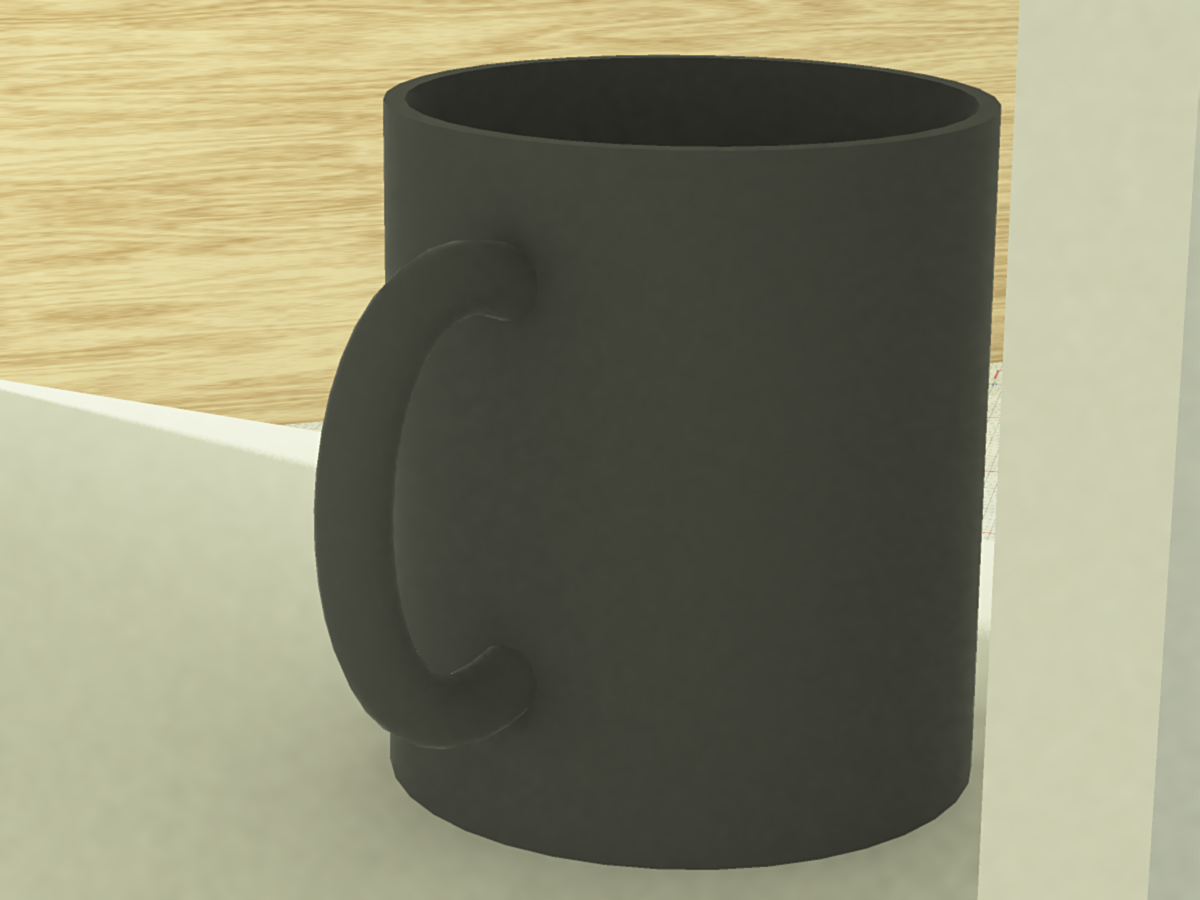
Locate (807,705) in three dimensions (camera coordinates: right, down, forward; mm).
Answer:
(28, 35, 399)

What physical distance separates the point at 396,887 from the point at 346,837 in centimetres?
1.9

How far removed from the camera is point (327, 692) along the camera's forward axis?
0.468 metres

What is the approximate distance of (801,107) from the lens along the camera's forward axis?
454 mm

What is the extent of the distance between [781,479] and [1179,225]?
15.4 cm

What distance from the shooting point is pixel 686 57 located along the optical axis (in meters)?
0.456

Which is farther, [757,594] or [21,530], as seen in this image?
[21,530]

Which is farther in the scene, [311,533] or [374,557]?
[311,533]

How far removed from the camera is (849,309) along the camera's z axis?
0.386 metres

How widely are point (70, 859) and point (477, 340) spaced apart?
91 mm

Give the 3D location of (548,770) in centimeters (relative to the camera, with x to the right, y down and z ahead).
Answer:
(-0.7, 4.4, 40.3)

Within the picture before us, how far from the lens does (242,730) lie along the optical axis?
0.452 metres

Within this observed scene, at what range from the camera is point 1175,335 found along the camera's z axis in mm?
240

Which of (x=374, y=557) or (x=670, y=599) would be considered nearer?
(x=374, y=557)

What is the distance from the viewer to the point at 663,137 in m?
0.460

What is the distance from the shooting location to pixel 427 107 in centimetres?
43.1

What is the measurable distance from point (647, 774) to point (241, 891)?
0.057m

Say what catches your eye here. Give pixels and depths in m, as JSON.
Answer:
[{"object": "mug", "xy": [670, 454], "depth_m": 0.387}]
